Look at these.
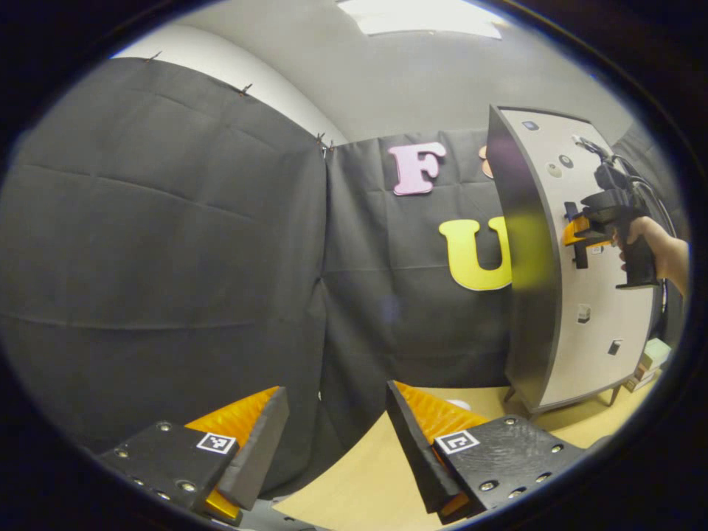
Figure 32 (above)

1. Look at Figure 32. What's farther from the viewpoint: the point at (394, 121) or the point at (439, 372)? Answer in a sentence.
I think the point at (394, 121).
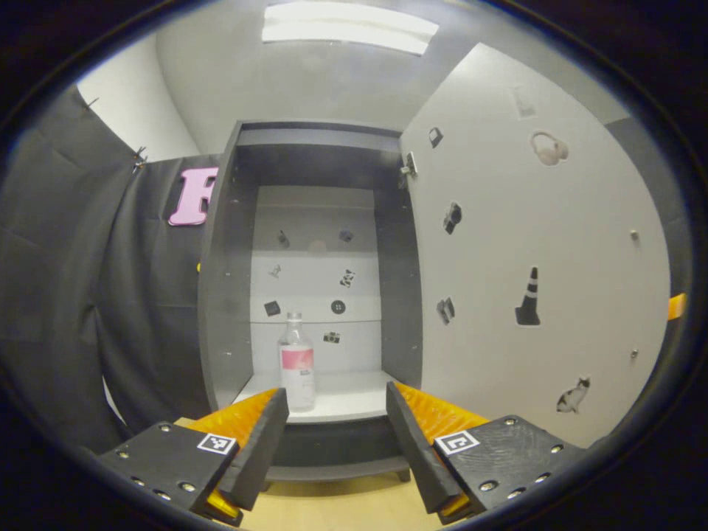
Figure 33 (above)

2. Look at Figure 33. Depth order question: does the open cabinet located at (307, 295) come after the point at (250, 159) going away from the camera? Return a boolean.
true
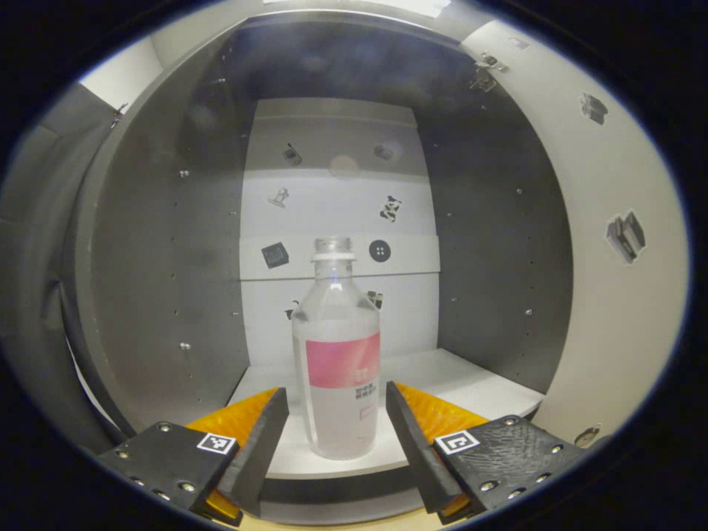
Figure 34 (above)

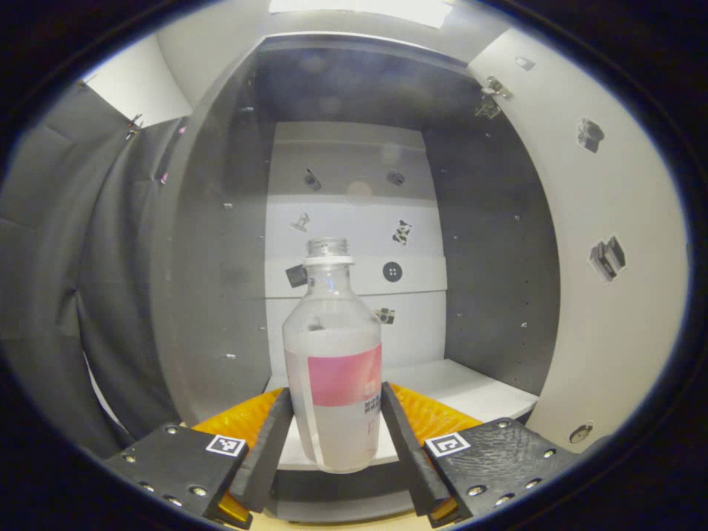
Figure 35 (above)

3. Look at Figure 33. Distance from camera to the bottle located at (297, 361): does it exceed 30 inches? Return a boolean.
false
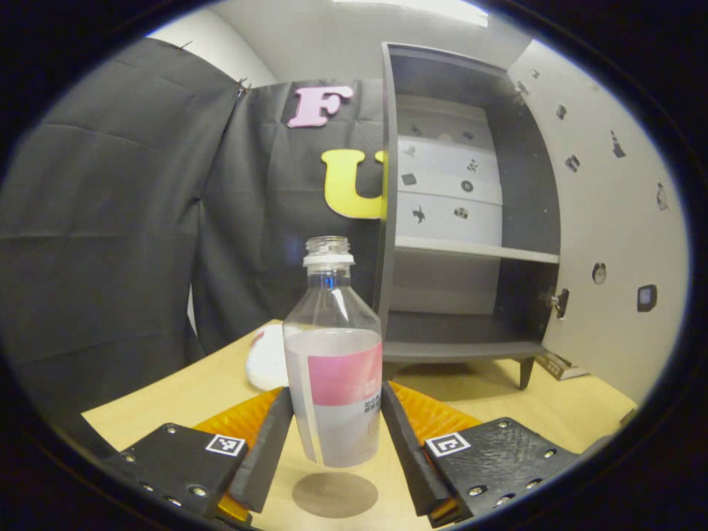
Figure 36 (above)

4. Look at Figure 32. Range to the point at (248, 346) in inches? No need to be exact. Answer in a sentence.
The point at (248, 346) sits about 28 inches away.
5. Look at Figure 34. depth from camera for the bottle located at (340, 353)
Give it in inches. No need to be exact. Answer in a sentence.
It's 5 inches away.
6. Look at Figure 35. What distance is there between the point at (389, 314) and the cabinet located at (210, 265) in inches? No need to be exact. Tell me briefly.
About 15 inches, straight-line.
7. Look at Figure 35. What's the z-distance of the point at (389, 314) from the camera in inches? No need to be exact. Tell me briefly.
Maybe 19 inches.
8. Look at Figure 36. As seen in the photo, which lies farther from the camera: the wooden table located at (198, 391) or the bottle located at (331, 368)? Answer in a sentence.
I think the wooden table.
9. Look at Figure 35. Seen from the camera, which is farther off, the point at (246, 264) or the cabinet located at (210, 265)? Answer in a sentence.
The point at (246, 264) is deeper.
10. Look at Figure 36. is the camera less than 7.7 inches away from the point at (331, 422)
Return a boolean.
true
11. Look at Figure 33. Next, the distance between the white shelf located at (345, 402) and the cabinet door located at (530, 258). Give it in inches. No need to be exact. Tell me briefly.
Roughly 18 inches.
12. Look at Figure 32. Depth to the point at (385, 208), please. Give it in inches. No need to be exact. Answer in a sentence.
That's 44 inches.
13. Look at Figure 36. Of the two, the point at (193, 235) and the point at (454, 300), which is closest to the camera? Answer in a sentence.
The nearer one is the point at (454, 300).
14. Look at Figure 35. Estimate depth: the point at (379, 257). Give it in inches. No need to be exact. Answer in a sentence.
Its depth is about 19 inches.
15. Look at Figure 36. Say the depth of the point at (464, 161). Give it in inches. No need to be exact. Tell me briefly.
Looks like 26 inches.
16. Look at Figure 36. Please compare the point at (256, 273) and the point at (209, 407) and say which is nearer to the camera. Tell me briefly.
The point at (209, 407), I think.
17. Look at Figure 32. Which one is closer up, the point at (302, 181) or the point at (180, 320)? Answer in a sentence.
The point at (180, 320) sits closer.
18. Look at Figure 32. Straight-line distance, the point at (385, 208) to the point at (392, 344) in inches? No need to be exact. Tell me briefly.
About 29 inches apart.
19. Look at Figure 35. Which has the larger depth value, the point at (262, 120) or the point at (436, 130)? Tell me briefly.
The point at (436, 130), I'd say.
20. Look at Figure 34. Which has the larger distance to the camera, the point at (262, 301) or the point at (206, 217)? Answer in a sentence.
The point at (262, 301) lies farther out.
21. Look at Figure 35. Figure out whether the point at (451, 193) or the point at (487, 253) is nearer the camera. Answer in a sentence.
The point at (487, 253) is nearer.
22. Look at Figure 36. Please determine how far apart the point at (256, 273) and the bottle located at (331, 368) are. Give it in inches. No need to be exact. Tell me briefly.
~37 inches
